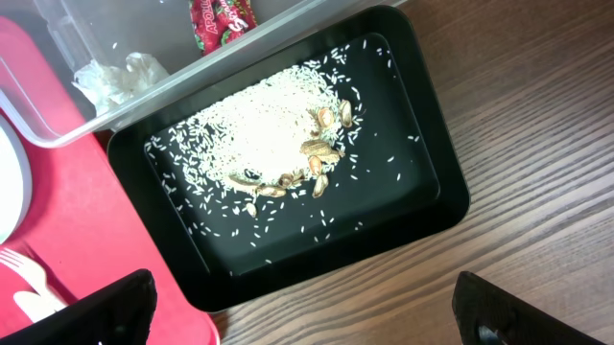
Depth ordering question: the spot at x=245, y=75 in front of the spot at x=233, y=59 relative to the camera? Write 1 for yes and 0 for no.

0

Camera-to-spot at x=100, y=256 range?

33.0 centimeters

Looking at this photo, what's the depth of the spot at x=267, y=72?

27.0 centimeters

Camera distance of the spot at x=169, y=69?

27.8 centimeters

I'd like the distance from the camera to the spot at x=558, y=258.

29.9 centimeters

